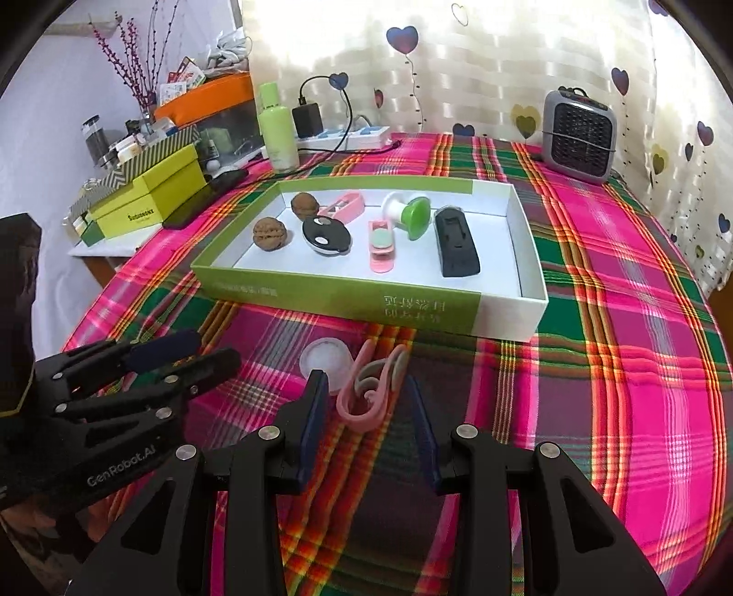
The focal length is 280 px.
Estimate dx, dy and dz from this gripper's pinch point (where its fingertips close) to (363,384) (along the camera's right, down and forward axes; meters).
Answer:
(-0.002, 0.001, 0.004)

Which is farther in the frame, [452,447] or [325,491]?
[325,491]

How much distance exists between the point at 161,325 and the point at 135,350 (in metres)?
0.09

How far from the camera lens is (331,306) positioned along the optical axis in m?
0.17

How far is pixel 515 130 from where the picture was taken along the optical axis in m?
0.43

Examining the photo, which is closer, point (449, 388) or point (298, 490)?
point (298, 490)

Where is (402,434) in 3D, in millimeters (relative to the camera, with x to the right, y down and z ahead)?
(19, 61, 125)

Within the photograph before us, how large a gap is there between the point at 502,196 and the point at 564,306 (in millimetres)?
117

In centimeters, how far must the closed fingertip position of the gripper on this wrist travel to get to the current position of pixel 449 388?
4.4

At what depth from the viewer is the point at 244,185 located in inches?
15.19

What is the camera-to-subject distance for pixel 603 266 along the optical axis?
0.581ft

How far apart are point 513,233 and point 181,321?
28.7cm

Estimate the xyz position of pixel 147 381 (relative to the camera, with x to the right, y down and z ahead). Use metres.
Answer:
(-0.167, 0.057, 0.165)

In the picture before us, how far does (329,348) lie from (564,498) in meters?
0.12

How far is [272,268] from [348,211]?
0.282 ft

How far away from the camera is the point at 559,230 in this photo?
0.21m

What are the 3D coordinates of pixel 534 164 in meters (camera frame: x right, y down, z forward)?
(0.262, -0.221, 0.336)

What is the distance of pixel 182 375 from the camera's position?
0.379 ft

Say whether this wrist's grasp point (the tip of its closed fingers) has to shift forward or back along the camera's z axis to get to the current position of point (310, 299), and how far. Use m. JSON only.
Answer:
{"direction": "forward", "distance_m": 0.042}

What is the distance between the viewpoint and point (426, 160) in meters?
0.36

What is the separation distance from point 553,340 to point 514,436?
6.7 centimetres

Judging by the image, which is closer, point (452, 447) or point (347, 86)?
point (452, 447)

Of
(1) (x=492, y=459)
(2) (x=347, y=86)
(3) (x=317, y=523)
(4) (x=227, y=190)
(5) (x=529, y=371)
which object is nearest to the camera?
(1) (x=492, y=459)

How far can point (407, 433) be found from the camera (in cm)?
12.6

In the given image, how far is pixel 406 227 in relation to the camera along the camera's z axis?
21.8cm

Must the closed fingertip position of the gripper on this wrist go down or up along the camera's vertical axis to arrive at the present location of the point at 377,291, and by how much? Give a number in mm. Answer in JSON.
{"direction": "up", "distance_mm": 45}

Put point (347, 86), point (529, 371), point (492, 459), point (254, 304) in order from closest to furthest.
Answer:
point (492, 459) < point (529, 371) < point (254, 304) < point (347, 86)
